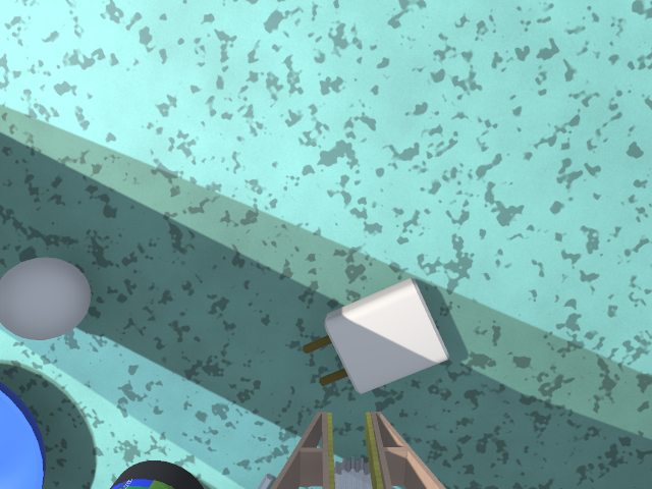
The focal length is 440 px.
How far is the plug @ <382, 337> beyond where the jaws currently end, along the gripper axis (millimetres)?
68 millimetres.

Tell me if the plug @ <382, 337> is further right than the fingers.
Yes.

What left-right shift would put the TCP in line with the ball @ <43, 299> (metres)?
Left by 0.132 metres.

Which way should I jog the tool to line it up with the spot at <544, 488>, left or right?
Right.

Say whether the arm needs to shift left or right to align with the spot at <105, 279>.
Left.

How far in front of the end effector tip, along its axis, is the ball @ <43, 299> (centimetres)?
6.7 centimetres.

